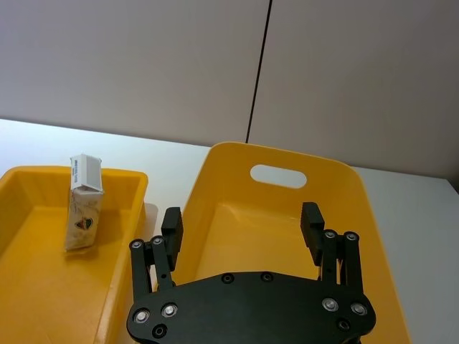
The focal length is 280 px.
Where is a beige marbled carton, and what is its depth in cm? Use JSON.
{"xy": [84, 205], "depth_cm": 31.8}
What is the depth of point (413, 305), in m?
0.377
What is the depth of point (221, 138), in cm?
57.3
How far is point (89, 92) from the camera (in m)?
0.517
